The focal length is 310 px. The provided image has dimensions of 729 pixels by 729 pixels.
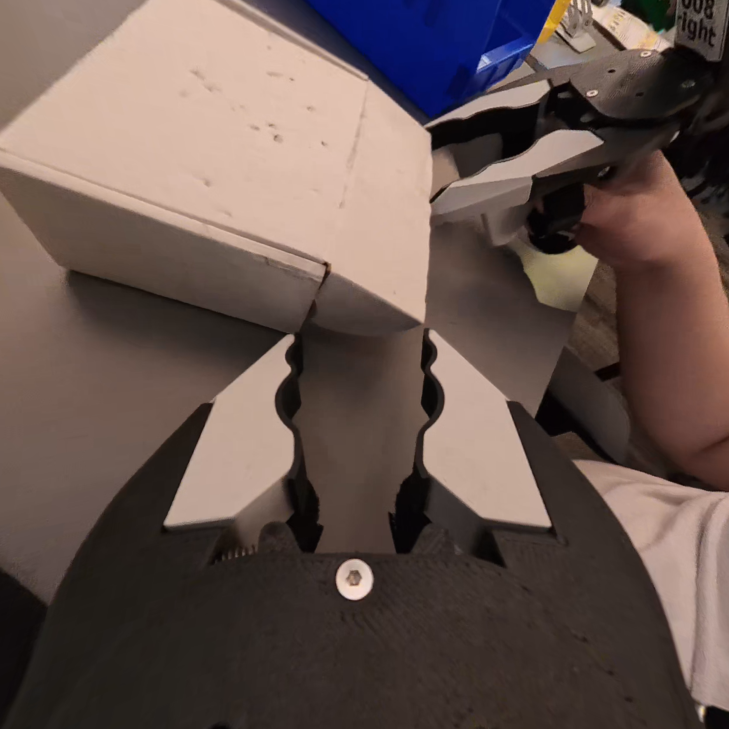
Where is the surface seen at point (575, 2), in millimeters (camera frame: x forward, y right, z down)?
(758, 517, -887)

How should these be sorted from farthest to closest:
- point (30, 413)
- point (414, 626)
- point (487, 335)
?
point (487, 335) > point (30, 413) > point (414, 626)

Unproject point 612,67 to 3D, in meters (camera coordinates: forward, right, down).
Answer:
(0.186, 0.149, -0.178)

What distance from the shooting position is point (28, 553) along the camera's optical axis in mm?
103

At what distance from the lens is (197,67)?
0.438ft

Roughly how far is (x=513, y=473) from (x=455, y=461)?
0.01 meters

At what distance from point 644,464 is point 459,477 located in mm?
1795

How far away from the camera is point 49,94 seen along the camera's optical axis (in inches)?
4.11

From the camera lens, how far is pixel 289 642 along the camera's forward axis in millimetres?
44

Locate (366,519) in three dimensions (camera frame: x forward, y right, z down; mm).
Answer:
(147, 1, 72)

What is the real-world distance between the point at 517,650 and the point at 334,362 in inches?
5.46

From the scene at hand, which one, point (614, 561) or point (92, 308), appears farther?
point (92, 308)

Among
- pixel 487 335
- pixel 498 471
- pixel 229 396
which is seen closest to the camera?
pixel 498 471

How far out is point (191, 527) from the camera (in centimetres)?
6.2

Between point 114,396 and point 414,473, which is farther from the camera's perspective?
point 114,396

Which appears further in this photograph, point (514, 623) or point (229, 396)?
point (229, 396)

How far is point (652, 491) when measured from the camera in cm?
24.3

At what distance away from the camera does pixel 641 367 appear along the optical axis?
0.29m

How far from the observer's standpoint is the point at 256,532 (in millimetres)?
67

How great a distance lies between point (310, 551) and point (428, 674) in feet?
0.34

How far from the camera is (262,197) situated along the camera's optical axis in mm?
122

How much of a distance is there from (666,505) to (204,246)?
334mm

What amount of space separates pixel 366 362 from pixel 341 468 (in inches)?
2.31
